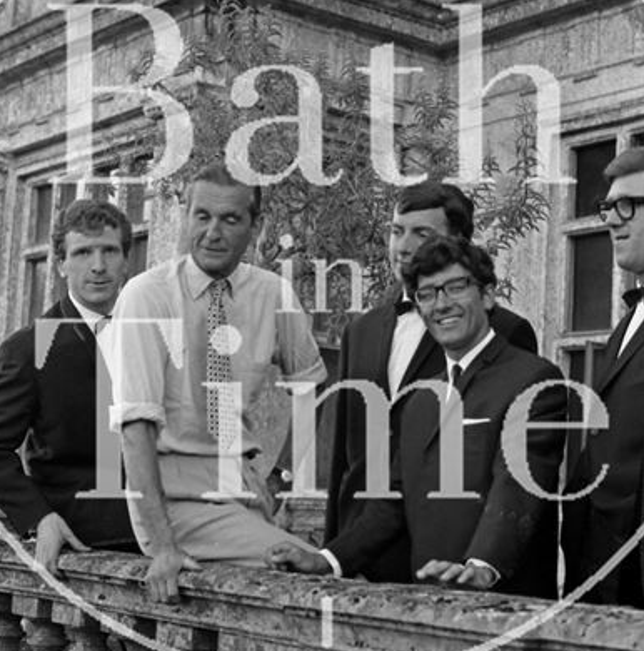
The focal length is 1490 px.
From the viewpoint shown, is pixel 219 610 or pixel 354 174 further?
pixel 354 174

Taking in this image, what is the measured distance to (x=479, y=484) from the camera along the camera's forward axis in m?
3.53

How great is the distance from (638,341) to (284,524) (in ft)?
17.7

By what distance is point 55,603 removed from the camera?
3.89 m

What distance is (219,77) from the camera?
9.31 metres

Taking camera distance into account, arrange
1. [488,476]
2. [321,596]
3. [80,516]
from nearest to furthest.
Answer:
[321,596] → [488,476] → [80,516]

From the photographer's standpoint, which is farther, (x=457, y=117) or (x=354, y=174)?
(x=457, y=117)

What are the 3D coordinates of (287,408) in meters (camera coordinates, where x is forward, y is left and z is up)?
(4.78, 0.11, -0.27)

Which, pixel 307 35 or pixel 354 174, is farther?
pixel 307 35

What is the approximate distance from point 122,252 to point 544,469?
1573mm

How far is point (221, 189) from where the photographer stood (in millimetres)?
3868

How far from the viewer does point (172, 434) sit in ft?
12.6

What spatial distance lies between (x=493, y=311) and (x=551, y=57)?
6561 mm

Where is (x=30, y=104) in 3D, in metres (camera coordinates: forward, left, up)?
(12.77, 2.51, 1.91)

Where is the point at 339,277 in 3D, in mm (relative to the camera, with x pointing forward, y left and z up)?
(7544, -89, 242)

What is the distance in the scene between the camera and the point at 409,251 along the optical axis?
13.9 feet

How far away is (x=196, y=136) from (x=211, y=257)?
13.0 feet

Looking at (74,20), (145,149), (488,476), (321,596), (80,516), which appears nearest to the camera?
(321,596)

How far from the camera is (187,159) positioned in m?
8.00

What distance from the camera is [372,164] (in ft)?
25.4

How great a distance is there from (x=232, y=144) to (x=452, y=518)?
4220 mm

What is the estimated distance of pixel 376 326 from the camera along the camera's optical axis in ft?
13.5

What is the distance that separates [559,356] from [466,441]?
21.9 ft
